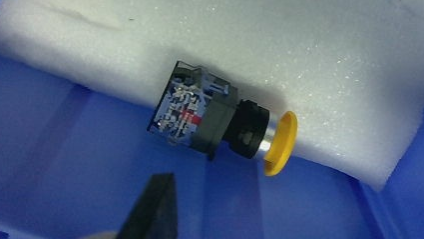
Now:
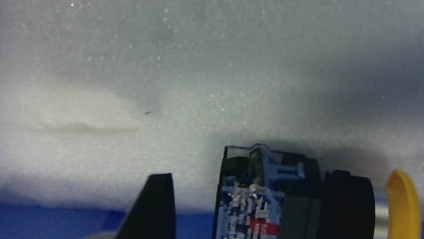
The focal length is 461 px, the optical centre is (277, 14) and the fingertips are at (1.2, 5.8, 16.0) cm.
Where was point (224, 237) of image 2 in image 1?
[162, 117]
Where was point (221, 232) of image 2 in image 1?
[161, 113]
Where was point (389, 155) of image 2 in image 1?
[287, 101]
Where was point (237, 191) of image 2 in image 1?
[181, 87]
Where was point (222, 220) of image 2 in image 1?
[165, 104]
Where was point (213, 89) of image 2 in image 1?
[183, 18]
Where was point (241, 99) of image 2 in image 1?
[199, 31]
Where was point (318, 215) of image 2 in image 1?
[229, 120]
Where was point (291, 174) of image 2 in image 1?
[219, 90]
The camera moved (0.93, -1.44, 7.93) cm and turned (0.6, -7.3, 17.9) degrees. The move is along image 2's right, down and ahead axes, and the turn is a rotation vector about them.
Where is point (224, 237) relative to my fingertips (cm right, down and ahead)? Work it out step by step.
Match in image 1: (162, 117)
Lens distortion: small
Without the rotation = (162, 117) rotated by (-0.6, 7.3, -17.9) degrees = (259, 141)
Disparity in y = 141 − 237 = -96 px
Pixels from centre = 141 − 14 = 127 px
Depth = (focal length × move down − pixels from centre × move ahead) ÷ disparity = (461 × (-1.44) − 127 × 7.93) ÷ (-96) = (-663.84 − 1007.11) ÷ (-96) = -1670.95 ÷ (-96) = 17.4 cm
Right of the camera = (x − centre x) × depth ÷ focal length = (224 − 277) × 17.4 ÷ 461 = -2.0 cm
Down from the camera = (y − centre y) × depth ÷ focal length = (237 − 14) × 17.4 ÷ 461 = 8.4 cm
From the fingertips = (right, down, depth) − fingertips = (-2.0, 8.4, 17.4) − (1.2, 5.8, 16.0) = (-3.2, 2.6, 1.4) cm
If I closed now, would that point be between the fingertips? no
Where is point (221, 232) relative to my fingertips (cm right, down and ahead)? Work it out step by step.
Match in image 1: (161, 113)
Lens distortion: small
Without the rotation = (161, 113) rotated by (-0.6, 7.3, -17.9) degrees = (257, 137)
Disparity in y = 137 − 232 = -95 px
Pixels from centre = 137 − 14 = 123 px
Depth = (focal length × move down − pixels from centre × move ahead) ÷ disparity = (461 × (-1.44) − 123 × 7.93) ÷ (-95) = (-663.84 − 975.39) ÷ (-95) = -1639.23 ÷ (-95) = 17.3 cm
Right of the camera = (x − centre x) × depth ÷ focal length = (221 − 277) × 17.3 ÷ 461 = -2.1 cm
Down from the camera = (y − centre y) × depth ÷ focal length = (232 − 14) × 17.3 ÷ 461 = 8.2 cm
From the fingertips = (right, down, depth) − fingertips = (-2.1, 8.2, 17.3) − (1.2, 5.8, 16.0) = (-3.3, 2.4, 1.3) cm
If I closed now, would that point be between the fingertips? no
